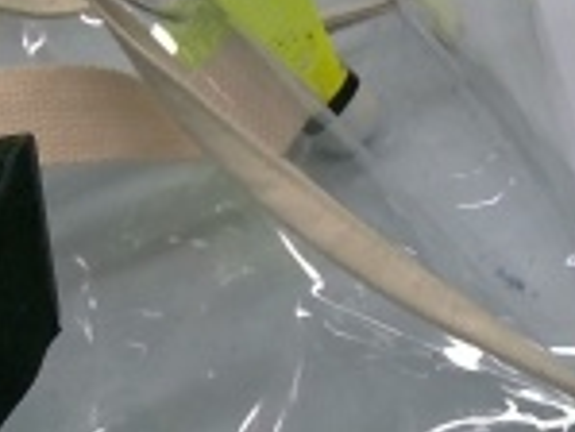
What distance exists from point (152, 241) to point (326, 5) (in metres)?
0.135

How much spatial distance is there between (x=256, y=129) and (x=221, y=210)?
0.380 feet

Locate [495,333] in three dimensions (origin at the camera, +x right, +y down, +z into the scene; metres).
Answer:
(0.045, 0.025, 0.176)

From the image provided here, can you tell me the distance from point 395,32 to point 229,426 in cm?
18.2

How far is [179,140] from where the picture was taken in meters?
0.227

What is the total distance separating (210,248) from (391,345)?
0.229 feet

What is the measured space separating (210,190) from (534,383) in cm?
12.7

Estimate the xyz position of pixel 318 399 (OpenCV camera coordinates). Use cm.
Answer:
(0.9, 5.1, 23.8)

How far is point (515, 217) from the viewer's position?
10.67 inches

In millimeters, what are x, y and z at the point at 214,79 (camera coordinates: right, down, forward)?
(-15, -28, 175)

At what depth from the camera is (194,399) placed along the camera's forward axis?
0.805 ft

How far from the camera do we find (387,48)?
13.26 inches

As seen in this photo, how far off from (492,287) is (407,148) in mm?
67

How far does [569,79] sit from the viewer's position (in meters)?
0.312

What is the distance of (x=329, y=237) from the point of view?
0.173m

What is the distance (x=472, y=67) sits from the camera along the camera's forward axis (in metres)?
0.324

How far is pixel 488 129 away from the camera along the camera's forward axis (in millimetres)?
300

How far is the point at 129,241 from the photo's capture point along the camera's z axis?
286 millimetres
